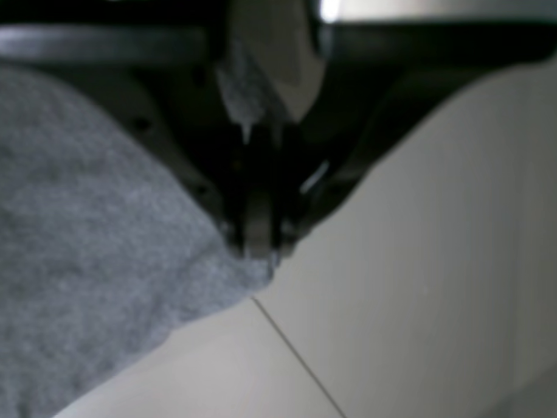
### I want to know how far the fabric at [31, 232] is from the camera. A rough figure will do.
About 0.21 meters.

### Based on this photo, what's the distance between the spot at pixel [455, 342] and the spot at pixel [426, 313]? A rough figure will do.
It comes to 0.03 meters.

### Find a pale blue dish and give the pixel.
I can't tell, because I don't see any pale blue dish.

